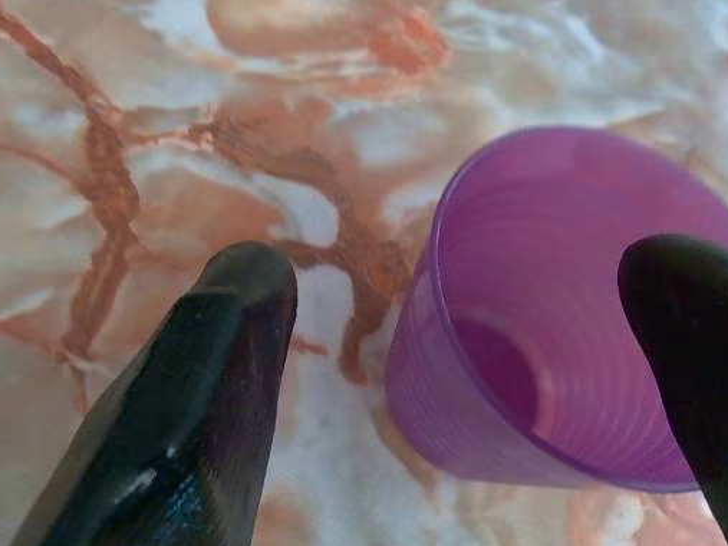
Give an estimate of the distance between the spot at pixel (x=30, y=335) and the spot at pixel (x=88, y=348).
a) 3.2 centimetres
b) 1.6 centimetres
b) 1.6 centimetres

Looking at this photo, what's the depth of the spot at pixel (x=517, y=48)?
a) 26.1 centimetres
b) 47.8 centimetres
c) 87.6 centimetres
a) 26.1 centimetres

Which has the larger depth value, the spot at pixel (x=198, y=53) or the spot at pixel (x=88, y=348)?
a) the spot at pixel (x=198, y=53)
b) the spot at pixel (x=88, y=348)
a) the spot at pixel (x=198, y=53)

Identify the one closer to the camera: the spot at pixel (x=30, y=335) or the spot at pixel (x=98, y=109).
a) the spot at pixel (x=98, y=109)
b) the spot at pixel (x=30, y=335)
b) the spot at pixel (x=30, y=335)

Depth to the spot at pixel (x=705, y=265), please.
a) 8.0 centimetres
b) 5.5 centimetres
a) 8.0 centimetres

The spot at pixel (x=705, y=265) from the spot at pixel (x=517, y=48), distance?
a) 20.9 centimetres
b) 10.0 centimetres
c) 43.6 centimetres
a) 20.9 centimetres

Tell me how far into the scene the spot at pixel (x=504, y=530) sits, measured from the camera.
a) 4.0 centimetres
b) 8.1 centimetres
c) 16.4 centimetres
c) 16.4 centimetres

